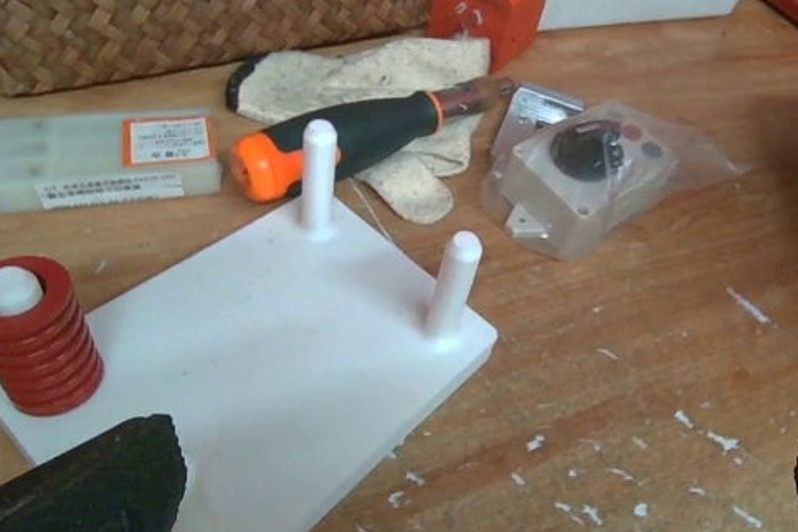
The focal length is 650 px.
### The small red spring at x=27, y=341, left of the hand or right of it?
Left.

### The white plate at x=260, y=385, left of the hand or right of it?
Left.

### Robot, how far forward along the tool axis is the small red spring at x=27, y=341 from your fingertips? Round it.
8 cm.

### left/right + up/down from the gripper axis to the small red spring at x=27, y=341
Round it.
Left: 14 cm / down: 5 cm.

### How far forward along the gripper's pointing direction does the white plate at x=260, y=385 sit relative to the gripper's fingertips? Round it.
12 cm.

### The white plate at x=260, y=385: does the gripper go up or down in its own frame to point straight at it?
Down.

